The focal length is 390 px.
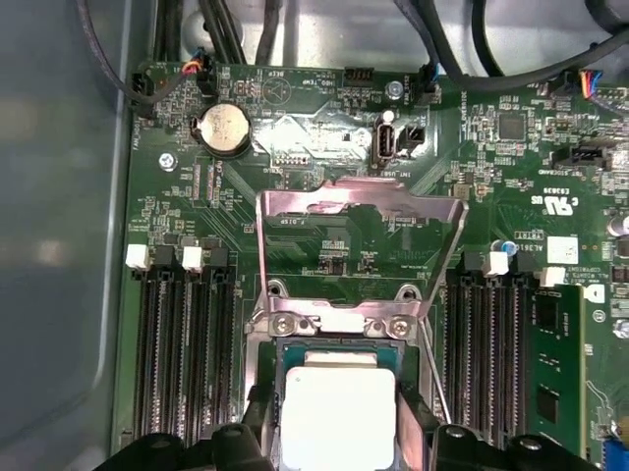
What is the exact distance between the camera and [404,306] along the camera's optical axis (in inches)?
6.22

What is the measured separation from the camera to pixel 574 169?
16.8 centimetres

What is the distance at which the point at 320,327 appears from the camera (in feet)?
0.51

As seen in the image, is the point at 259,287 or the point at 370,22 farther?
the point at 370,22

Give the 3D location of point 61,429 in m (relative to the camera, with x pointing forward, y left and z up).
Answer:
(0.127, 0.083, -0.063)

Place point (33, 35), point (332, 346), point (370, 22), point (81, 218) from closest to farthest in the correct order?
point (33, 35) → point (81, 218) → point (332, 346) → point (370, 22)

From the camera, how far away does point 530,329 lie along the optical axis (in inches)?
6.13

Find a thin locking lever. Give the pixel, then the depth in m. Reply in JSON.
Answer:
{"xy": [437, 388], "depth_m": 0.158}

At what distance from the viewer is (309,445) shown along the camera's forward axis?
145mm

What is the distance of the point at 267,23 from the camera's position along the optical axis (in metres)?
0.18

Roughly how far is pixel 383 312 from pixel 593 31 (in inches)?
6.72

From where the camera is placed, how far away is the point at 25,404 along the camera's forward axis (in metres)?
0.11

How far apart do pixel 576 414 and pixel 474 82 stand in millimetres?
128

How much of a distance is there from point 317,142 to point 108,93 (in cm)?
8.4

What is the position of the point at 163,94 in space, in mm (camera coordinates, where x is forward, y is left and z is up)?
(149, 57, 56)

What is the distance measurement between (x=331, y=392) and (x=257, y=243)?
0.212 feet

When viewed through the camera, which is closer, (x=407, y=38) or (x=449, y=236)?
(x=449, y=236)

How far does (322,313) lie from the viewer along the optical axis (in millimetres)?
155

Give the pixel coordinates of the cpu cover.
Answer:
(296, 203)
